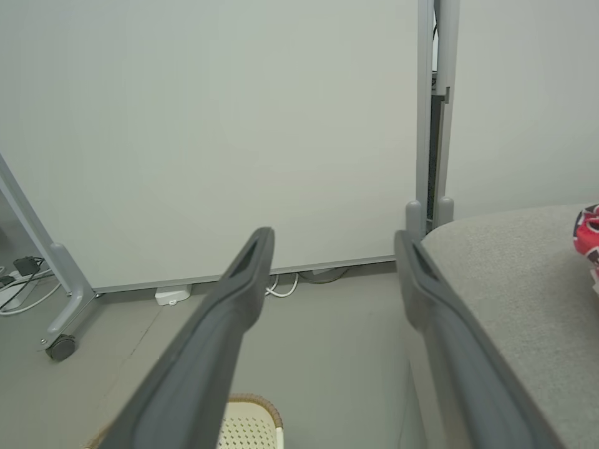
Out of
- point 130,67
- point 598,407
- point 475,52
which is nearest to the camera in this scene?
point 598,407

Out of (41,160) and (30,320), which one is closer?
(41,160)

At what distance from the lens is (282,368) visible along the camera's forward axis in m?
0.685

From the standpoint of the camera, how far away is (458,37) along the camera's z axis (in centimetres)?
54.6

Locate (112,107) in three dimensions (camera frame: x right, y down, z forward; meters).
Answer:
(-0.392, -0.247, 0.674)

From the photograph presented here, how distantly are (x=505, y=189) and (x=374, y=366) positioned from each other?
534 millimetres

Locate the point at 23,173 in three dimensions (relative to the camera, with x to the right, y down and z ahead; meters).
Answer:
(-0.654, -0.122, 0.769)

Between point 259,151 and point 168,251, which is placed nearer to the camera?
point 259,151

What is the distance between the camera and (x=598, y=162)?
636mm

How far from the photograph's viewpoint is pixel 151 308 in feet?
3.106

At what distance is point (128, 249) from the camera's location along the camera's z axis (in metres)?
0.865

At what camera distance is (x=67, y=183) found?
2.543 ft

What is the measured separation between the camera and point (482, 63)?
1.847 feet

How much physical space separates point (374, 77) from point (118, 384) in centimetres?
88.9

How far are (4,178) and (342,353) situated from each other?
2.984ft

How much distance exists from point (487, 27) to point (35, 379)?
129.6 centimetres

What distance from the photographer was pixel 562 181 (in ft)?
2.204

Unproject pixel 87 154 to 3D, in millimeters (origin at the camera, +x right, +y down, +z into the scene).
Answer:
(-479, -158, 734)

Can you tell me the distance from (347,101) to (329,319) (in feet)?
1.728

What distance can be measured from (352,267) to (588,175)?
67.0 cm

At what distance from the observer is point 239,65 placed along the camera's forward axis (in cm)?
61.1

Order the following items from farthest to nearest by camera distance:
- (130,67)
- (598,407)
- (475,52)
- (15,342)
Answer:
(15,342), (130,67), (475,52), (598,407)

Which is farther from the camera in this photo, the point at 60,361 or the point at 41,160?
the point at 60,361
